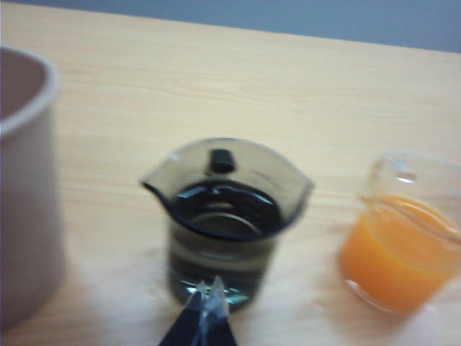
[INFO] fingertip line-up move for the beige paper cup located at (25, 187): left 5.7 centimetres / up 2.6 centimetres
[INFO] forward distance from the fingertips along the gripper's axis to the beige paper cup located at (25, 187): 2.2 centimetres
